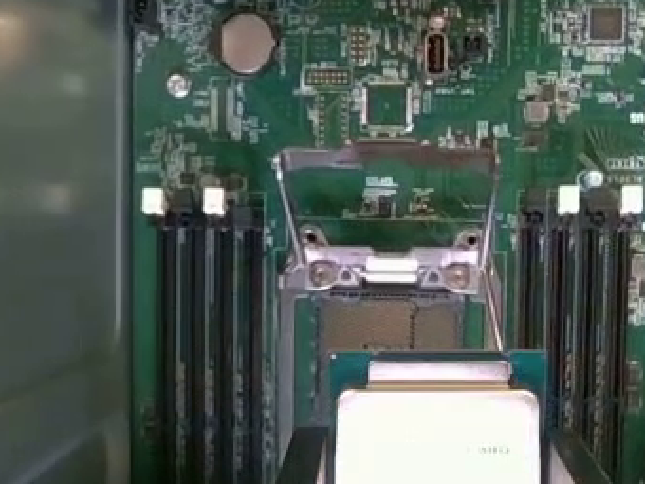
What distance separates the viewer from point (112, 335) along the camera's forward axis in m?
0.259

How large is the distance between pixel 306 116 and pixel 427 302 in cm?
7.6

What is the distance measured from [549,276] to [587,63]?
0.240 feet

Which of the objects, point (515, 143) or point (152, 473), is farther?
point (152, 473)

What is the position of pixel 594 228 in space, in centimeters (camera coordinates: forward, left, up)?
(24.0, -9.0, 0.4)

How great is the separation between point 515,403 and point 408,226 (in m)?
0.123

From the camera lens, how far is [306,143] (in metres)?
0.259

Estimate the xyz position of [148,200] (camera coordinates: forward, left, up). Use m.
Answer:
(0.246, 0.056, 0.014)

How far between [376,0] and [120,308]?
137mm

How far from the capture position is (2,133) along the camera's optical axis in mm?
188

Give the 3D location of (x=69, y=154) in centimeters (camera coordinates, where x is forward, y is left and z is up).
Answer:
(22.5, 7.5, 2.6)

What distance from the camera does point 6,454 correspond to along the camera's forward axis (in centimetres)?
19.5

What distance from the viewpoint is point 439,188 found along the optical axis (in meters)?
0.254

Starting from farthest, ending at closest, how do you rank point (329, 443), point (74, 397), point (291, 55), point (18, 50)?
1. point (291, 55)
2. point (74, 397)
3. point (18, 50)
4. point (329, 443)

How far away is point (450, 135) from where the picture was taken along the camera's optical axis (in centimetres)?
25.3

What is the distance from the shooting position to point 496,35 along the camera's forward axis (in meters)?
0.249

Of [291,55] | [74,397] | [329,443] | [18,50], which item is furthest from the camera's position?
[291,55]

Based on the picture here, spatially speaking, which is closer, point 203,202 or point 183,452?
point 203,202

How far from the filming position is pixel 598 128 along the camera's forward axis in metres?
0.247

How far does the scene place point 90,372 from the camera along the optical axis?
24.2cm

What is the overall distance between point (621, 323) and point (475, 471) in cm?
13.1

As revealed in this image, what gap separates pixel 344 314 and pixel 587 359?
0.084 meters

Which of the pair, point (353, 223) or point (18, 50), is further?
point (353, 223)
